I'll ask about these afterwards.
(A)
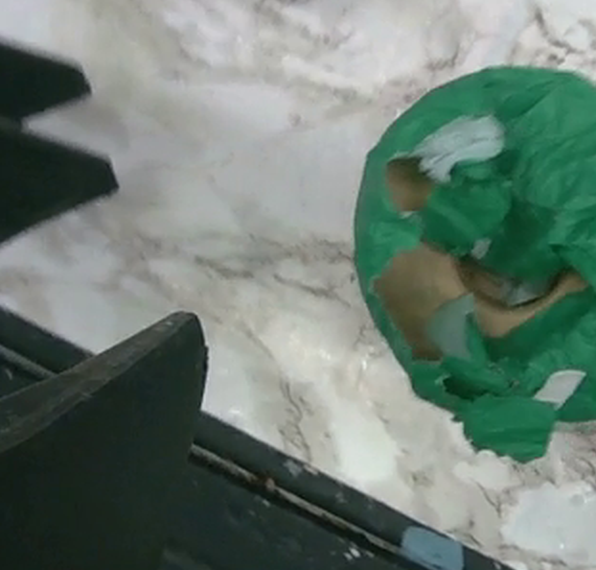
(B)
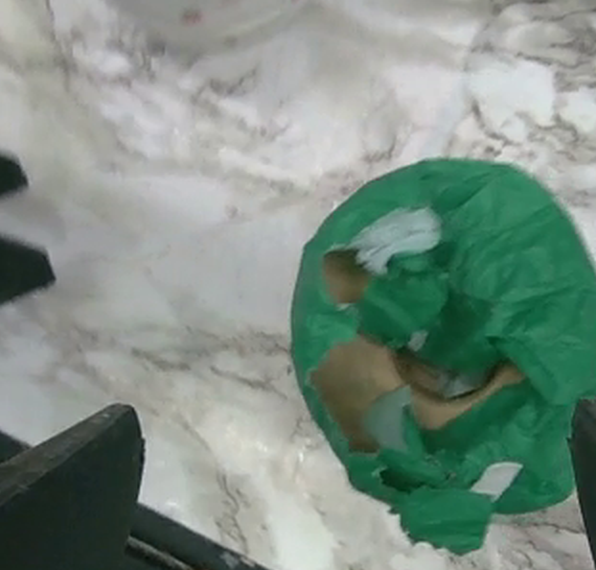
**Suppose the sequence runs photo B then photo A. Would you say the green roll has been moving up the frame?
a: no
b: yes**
b: yes

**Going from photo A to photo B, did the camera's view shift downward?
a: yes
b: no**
b: no

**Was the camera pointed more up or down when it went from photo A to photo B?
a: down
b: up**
b: up

